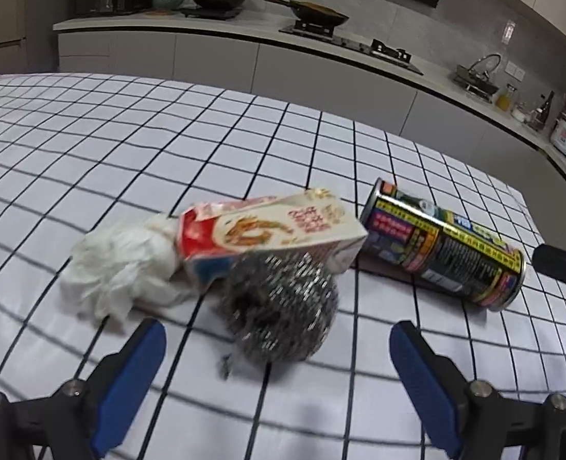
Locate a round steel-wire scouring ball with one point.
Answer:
[283, 304]

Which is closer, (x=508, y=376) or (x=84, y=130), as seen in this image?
(x=508, y=376)

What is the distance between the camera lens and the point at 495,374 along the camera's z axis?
16.6cm

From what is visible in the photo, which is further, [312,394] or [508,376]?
[508,376]

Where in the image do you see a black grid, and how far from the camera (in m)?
(26, 175), 0.210 m

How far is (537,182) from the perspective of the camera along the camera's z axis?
4.291 ft

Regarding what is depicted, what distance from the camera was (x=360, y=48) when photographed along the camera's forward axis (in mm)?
1353

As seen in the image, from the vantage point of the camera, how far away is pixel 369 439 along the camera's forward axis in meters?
0.129

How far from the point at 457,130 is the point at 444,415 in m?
1.645

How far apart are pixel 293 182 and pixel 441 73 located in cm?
185.5

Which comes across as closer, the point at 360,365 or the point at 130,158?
the point at 360,365

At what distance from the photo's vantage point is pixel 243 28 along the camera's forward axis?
4.111 feet

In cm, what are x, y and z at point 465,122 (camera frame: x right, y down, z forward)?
(91.7, -54.4, 132.7)

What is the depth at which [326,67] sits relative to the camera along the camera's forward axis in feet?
4.280

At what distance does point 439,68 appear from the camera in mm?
1614

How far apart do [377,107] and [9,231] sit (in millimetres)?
1511

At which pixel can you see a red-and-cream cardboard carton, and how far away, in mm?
[267,232], 177 mm

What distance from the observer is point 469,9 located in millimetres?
1308

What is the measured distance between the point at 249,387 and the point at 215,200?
142 mm

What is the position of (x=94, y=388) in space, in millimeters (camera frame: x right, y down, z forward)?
(-51, 42, 66)

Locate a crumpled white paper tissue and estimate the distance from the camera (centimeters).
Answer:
(119, 263), 13.0 centimeters
